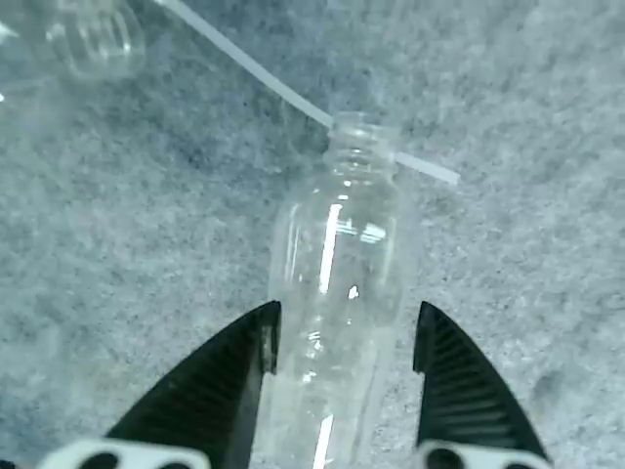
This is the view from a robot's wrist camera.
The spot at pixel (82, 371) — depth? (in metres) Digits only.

0.181

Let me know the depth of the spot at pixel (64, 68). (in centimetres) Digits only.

13.0

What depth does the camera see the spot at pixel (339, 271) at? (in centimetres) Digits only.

14.3

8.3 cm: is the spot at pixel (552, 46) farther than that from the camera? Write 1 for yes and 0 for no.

1

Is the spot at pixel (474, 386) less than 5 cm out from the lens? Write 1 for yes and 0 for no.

0

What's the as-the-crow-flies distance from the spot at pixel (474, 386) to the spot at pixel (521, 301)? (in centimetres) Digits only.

7.5

